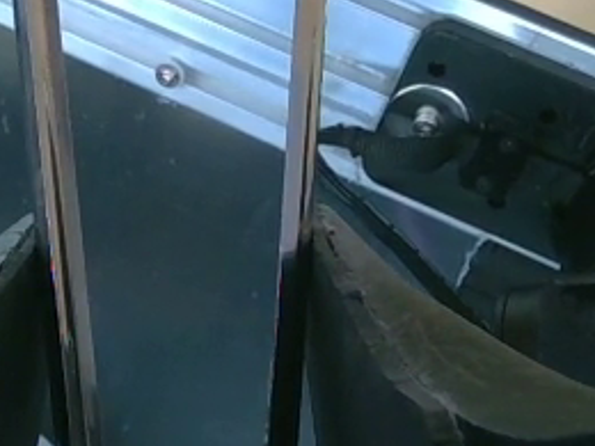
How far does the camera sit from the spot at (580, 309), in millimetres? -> approximately 222mm
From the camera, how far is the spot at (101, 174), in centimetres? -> approximately 39.0cm
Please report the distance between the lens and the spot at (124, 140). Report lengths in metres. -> approximately 0.375m
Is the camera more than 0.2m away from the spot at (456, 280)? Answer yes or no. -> yes
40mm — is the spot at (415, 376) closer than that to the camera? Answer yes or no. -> no
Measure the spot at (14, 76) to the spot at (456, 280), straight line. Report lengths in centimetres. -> approximately 20.0cm
